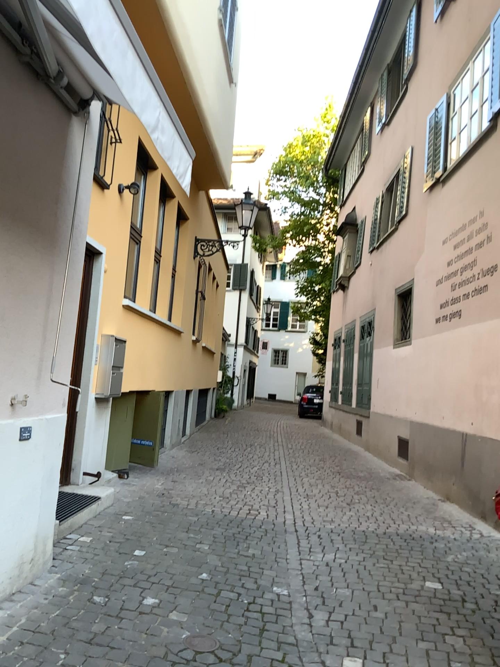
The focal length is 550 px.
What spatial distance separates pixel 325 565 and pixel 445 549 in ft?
3.82

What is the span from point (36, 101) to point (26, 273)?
93 centimetres

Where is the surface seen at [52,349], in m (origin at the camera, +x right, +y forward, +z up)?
(-1.20, 3.38, -0.14)

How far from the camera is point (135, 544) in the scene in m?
4.11

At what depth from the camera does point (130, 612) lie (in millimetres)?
3072

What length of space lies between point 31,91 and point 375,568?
396 centimetres

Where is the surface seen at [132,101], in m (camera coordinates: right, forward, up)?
(-0.48, 2.30, 0.93)

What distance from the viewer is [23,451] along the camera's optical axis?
3.13 metres

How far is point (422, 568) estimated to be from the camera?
14.0 feet

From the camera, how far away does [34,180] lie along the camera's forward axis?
120 inches

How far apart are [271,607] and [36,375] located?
200 cm

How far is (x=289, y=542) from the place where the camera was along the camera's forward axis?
461cm

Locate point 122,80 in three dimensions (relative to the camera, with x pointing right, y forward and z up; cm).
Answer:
(-49, 214, 95)

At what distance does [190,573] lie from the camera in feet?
12.3

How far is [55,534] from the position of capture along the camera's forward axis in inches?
156

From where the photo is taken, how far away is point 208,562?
157 inches
